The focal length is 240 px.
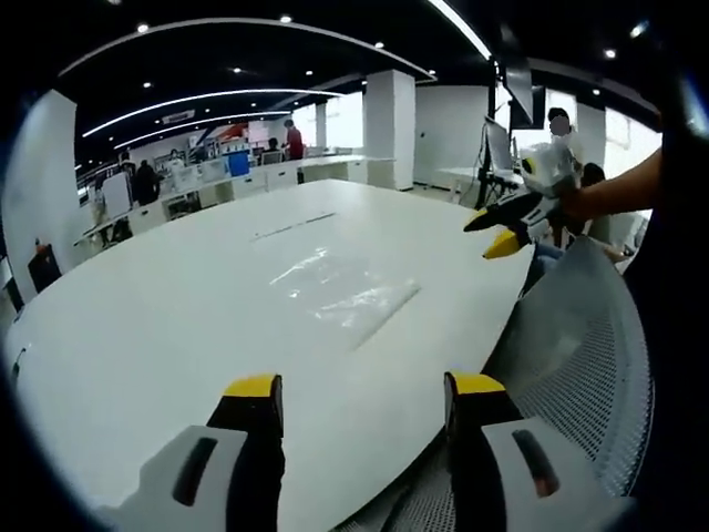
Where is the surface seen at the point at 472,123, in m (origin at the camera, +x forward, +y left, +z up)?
(3.632, -2.242, 2.848)

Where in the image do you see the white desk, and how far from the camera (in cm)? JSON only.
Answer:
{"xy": [166, 320], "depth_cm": 29.5}

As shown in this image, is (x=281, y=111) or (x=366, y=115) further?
(x=281, y=111)

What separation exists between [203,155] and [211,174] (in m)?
3.625

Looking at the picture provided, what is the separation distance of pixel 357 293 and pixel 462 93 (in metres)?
5.169

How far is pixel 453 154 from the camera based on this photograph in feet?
13.639

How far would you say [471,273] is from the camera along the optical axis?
1.418ft

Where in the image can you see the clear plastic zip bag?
(346, 290)

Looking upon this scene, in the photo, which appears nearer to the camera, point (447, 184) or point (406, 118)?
point (406, 118)

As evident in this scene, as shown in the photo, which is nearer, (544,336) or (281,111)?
(544,336)

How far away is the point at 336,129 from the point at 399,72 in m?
2.533

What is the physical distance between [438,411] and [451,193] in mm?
2593

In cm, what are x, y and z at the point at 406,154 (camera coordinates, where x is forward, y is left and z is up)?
(422.7, -91.5, 222.7)

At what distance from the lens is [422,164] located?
15.489 ft

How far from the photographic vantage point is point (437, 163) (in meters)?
4.487

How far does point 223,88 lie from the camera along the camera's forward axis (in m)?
3.431

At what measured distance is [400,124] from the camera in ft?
12.830

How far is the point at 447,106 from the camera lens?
382.4cm

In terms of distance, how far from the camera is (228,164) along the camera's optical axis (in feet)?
7.055
